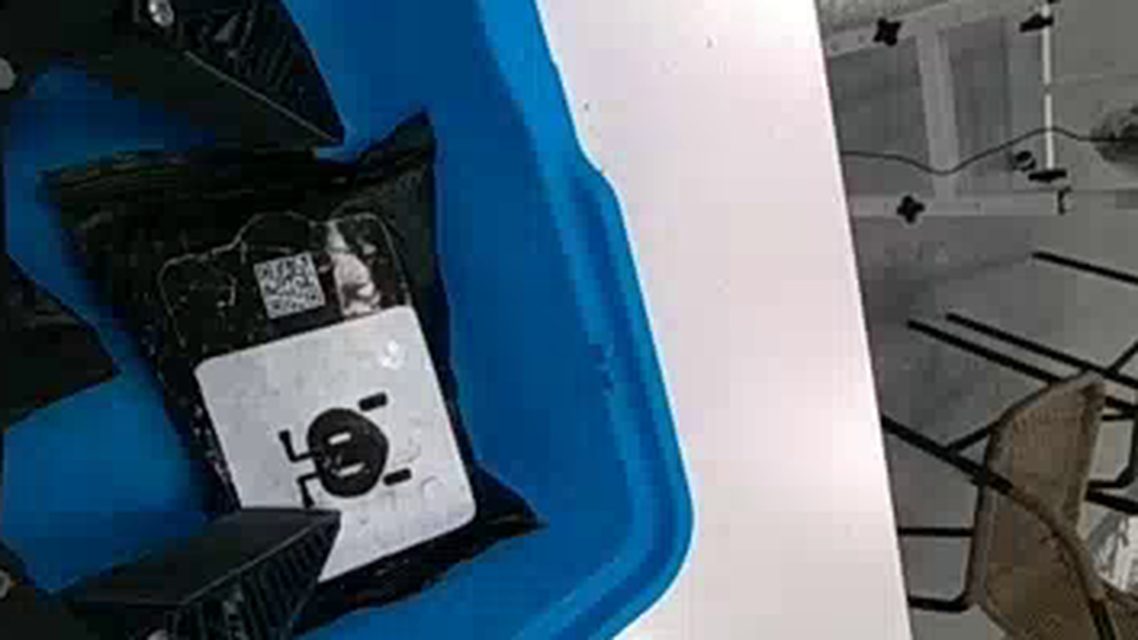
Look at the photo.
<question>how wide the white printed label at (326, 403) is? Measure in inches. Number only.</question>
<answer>2.2</answer>
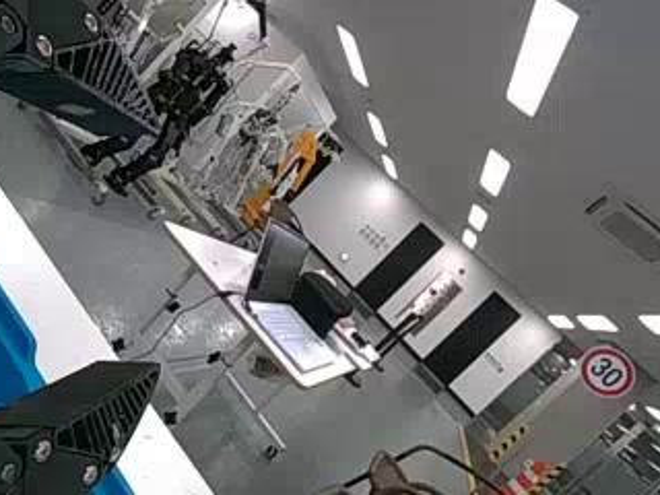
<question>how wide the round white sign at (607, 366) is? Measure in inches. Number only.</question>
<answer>18.0</answer>
